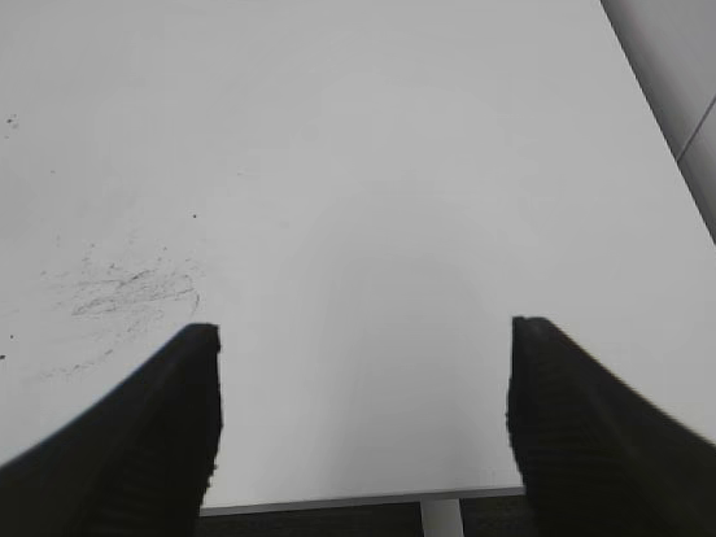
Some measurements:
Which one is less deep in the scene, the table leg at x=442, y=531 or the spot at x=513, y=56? The spot at x=513, y=56 is closer.
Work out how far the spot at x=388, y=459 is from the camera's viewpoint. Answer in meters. It's 0.348 m away.
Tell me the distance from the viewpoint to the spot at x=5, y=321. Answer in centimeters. About 39.0 cm.
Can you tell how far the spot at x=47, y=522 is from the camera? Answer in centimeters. Estimated at 6.5 cm.
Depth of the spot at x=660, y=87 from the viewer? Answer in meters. It's 0.504 m away.
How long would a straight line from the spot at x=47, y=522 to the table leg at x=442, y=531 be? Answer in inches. Around 41.1 in, point to point.
